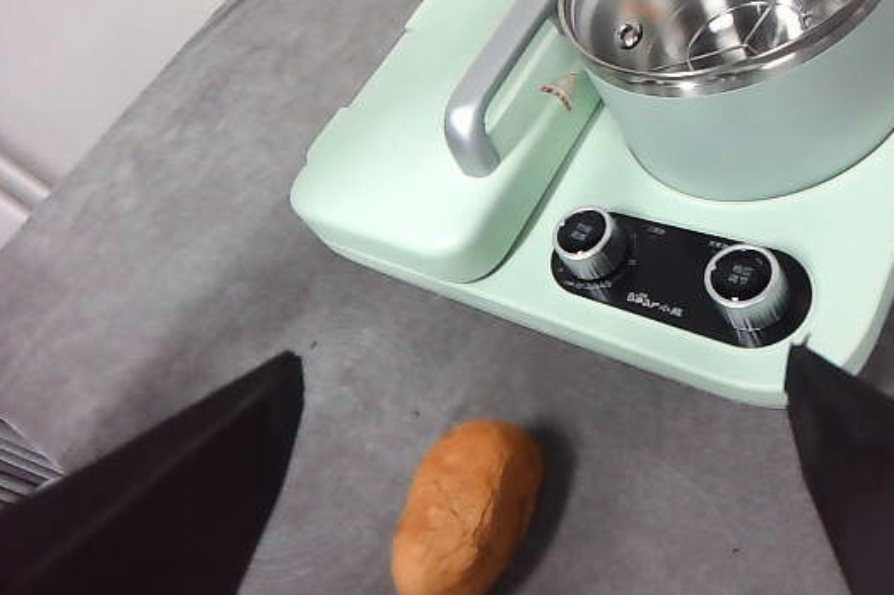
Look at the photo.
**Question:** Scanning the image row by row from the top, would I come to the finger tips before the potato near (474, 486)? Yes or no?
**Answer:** Yes.

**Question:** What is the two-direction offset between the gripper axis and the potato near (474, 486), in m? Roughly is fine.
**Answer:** Move the gripper 0.03 m to the left and 0.19 m down.

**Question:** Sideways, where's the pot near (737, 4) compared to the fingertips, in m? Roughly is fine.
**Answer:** Best guess: 0.09 m to the right.

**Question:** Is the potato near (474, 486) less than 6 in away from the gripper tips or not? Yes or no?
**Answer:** No.

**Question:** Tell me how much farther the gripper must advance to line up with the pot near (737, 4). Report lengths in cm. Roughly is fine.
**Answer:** It's 26 cm.

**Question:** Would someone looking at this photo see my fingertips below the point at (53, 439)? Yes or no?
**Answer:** No.

